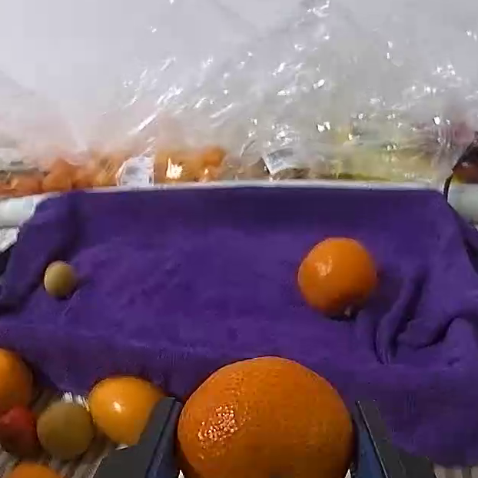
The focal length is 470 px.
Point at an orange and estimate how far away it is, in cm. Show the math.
Pixel: (336, 276)
Edges: (311, 307), (364, 246)
Size in the image = √((364 − 311)² + (307 − 246)²) = 81 px
Physical size ≈ 4.5 cm
Distance = focal length × physical size / size in the image = 470 × 4.5 / 81 = 26.1 cm
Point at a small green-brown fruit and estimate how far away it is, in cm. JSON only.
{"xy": [59, 277], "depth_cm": 31.5}
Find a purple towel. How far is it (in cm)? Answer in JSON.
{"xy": [211, 299], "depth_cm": 30.1}
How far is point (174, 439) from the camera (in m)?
0.103
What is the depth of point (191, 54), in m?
0.464
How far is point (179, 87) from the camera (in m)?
0.472
